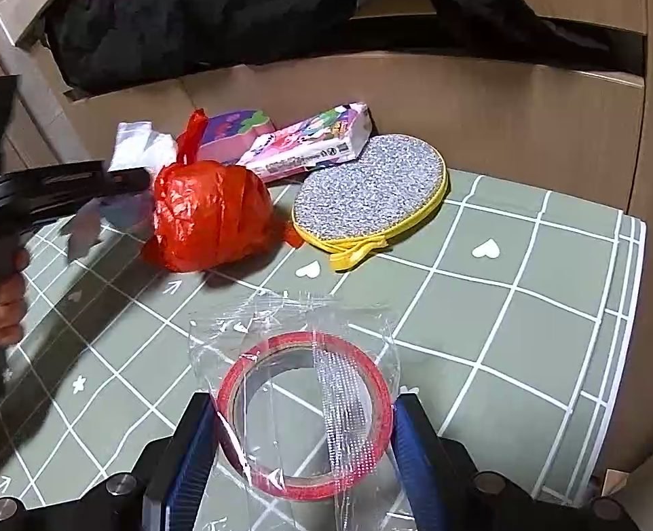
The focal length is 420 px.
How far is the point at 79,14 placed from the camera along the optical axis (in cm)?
40.2

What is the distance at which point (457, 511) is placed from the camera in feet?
0.220

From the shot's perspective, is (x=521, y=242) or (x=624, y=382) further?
(x=624, y=382)

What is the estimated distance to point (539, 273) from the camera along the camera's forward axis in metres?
0.198

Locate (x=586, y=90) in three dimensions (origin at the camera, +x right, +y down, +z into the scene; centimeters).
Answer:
(14.8, -10.1, 18.9)

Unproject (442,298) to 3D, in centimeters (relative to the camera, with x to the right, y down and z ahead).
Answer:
(6.0, 1.6, 20.9)

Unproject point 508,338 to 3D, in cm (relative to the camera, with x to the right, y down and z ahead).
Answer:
(8.5, 3.3, 18.0)

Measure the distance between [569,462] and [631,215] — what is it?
0.165 meters

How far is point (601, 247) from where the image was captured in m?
0.195

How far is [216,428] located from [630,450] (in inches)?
18.17

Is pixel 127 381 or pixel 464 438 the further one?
pixel 127 381

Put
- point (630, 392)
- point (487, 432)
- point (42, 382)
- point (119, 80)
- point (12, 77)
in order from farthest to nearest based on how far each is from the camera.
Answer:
point (119, 80) → point (630, 392) → point (42, 382) → point (12, 77) → point (487, 432)

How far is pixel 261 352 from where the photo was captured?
0.372ft

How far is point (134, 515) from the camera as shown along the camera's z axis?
0.211ft

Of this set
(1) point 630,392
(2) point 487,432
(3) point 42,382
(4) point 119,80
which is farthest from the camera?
(4) point 119,80

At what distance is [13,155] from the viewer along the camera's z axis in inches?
26.42

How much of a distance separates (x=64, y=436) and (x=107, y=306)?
0.370 feet

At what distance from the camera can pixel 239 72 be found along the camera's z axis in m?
0.359

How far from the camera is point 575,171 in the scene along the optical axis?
0.743 ft

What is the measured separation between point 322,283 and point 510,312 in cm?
10.8

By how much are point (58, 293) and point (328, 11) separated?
13.16 inches

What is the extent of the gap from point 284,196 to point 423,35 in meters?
0.160

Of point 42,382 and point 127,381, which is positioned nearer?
point 127,381
